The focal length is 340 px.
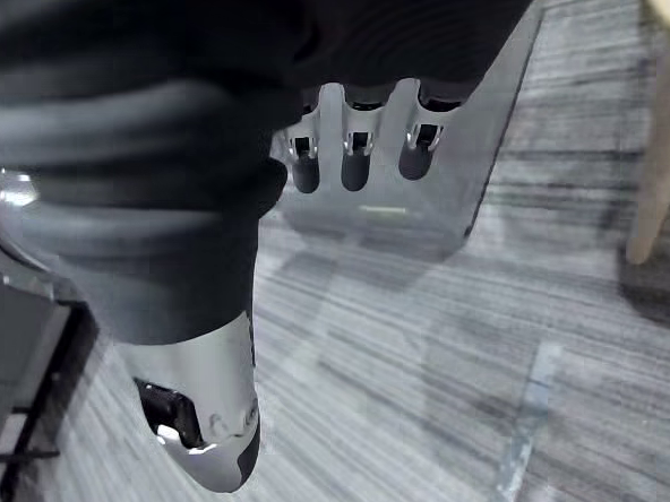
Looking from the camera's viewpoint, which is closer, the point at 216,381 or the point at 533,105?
the point at 216,381

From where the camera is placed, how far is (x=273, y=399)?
0.838 metres

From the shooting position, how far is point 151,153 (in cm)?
4.6

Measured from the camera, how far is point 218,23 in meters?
0.045

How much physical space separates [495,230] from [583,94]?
0.265 meters

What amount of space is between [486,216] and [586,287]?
201mm

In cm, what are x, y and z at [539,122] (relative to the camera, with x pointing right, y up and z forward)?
(36.6, 23.0, 64.2)

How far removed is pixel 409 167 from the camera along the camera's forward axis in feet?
0.606

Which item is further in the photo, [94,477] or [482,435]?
[94,477]

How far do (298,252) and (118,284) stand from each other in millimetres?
905

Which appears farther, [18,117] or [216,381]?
[216,381]

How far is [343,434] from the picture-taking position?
68.2 centimetres

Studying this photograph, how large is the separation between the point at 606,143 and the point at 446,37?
64.9 centimetres

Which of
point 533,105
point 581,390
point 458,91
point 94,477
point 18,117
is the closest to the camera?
point 18,117

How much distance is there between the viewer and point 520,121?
66.6 cm

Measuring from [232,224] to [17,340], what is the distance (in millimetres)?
1599

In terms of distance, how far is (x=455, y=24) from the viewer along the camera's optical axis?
73mm

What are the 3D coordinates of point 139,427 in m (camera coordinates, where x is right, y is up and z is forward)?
(-0.722, -0.655, 1.206)

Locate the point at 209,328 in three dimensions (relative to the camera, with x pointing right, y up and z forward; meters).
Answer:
(-0.025, -0.016, 0.067)

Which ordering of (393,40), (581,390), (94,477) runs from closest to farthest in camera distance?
(393,40), (581,390), (94,477)

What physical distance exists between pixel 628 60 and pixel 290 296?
2.671 feet

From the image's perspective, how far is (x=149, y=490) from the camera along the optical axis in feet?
3.421

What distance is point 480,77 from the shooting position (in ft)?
0.312
